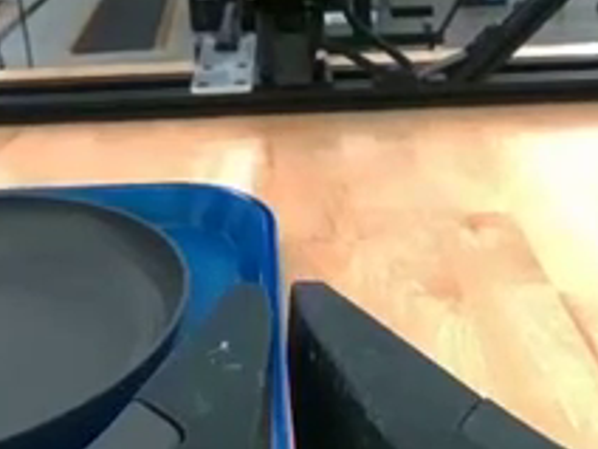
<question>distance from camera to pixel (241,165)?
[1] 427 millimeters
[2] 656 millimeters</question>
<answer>[2]</answer>
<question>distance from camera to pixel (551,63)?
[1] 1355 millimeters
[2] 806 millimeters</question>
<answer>[2]</answer>
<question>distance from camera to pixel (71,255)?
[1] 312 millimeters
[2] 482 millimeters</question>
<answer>[2]</answer>
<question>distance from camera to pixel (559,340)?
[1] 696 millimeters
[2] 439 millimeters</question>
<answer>[2]</answer>
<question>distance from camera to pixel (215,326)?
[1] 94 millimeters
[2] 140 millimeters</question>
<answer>[1]</answer>
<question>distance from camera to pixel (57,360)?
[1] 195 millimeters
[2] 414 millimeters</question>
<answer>[2]</answer>
